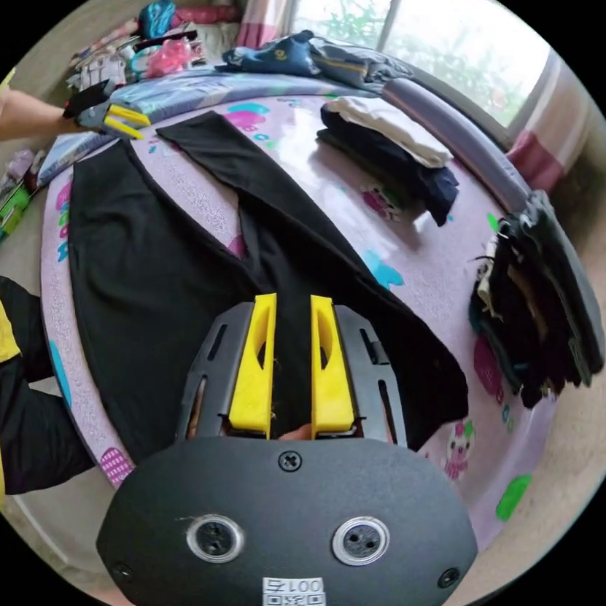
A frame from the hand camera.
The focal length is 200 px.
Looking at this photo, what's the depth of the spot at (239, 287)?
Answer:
The spot at (239, 287) lies at roughly 236 millimetres from the camera.
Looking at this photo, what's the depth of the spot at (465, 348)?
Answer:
The spot at (465, 348) lies at roughly 300 millimetres from the camera.
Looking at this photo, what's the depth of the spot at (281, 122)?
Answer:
The spot at (281, 122) lies at roughly 436 millimetres from the camera.
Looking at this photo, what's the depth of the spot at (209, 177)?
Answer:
The spot at (209, 177) lies at roughly 307 millimetres from the camera.
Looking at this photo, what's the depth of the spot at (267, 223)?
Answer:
The spot at (267, 223) lies at roughly 275 millimetres from the camera.
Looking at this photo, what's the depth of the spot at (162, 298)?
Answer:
The spot at (162, 298) lies at roughly 211 millimetres from the camera.
